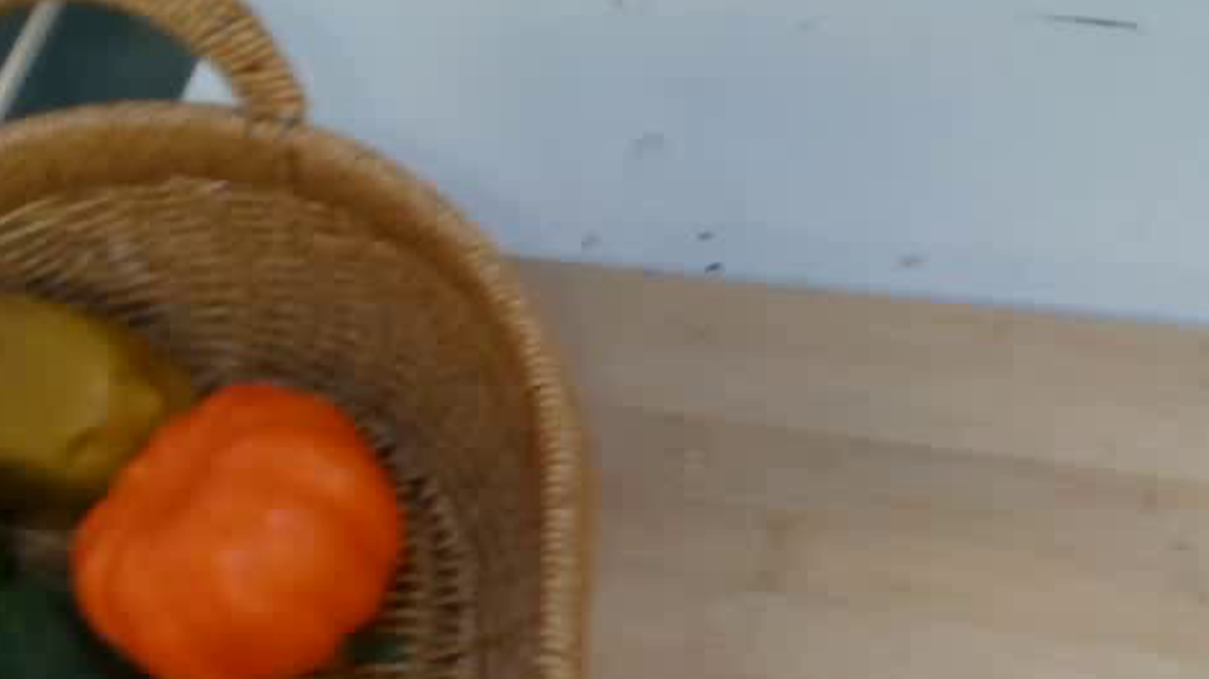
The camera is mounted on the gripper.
[INFO] width (the orange pumpkin): 77 millimeters
